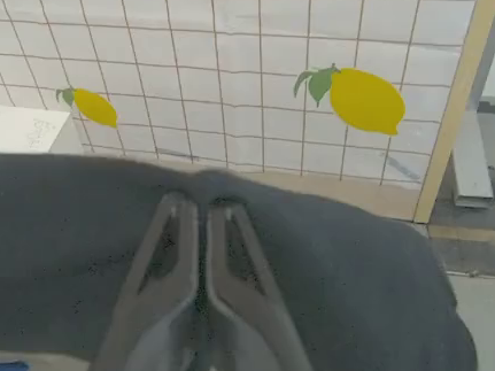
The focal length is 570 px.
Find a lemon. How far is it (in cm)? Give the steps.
Location: (366, 98)
Edge pixels: (304, 71), (401, 119)
Size in the image = √((401 - 304)² + (119 - 71)²) = 108 px
True size ≈ 12.0 cm
Distance from the camera = focal length × true size / size in the image = 570 × 12.0 / 108 = 63.3 cm
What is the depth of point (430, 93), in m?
0.590
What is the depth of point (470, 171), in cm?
68.6
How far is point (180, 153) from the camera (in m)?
0.758
